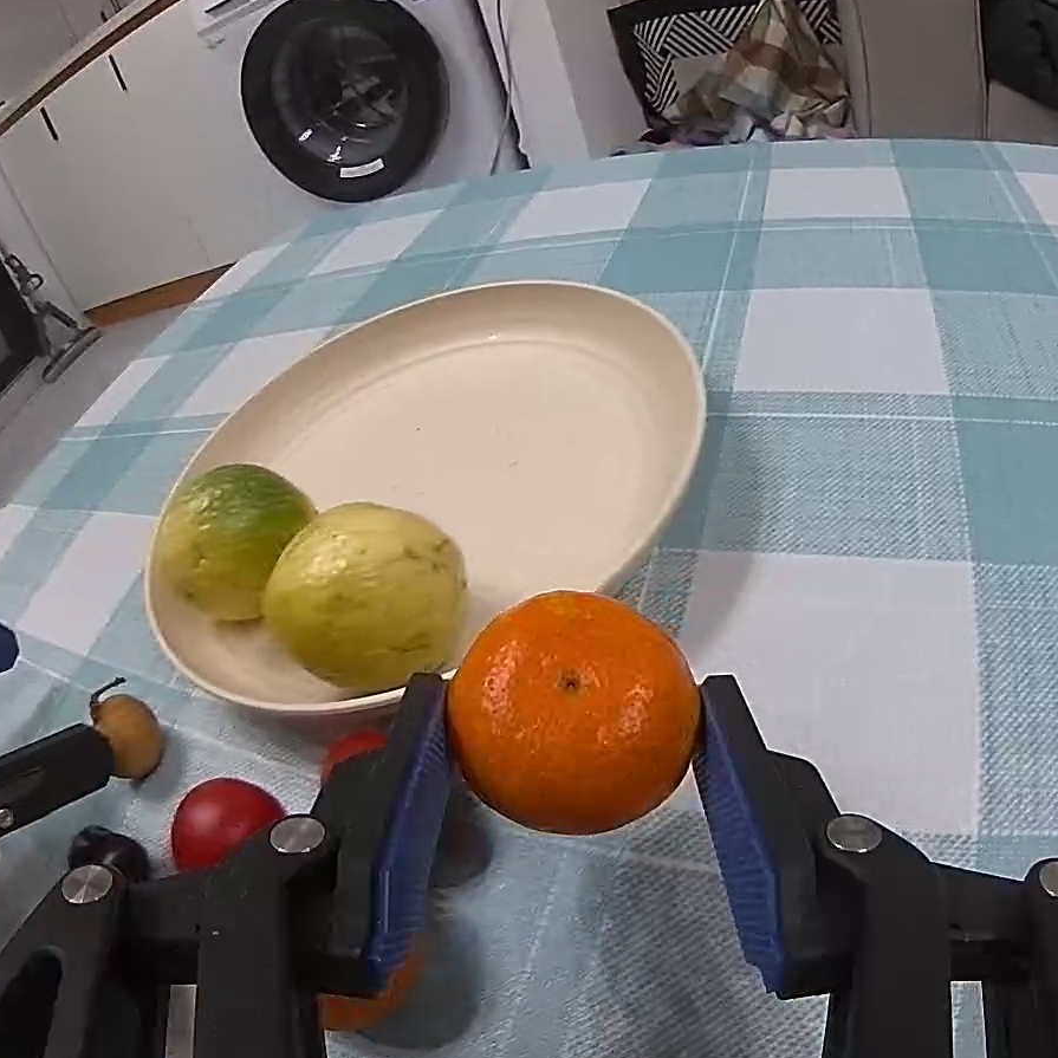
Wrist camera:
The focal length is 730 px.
Input: If a plate must go to the left of both the small brown fruit at pixel (131, 733) and the orange mandarin at pixel (576, 712) in the image, which one must it go beside, the small brown fruit at pixel (131, 733) or the orange mandarin at pixel (576, 712)?
Options: the orange mandarin | the small brown fruit
Output: the small brown fruit
Input: If a crop mistakenly cut the small brown fruit at pixel (131, 733) out of the photo, which half was kept, right or left?
Options: right | left
Output: right
Input: Adding atmospheric haze in post, where far objects fade toward gray, which of the small brown fruit at pixel (131, 733) or the orange mandarin at pixel (576, 712) would keep more of its original color?
Options: the small brown fruit | the orange mandarin
Output: the orange mandarin
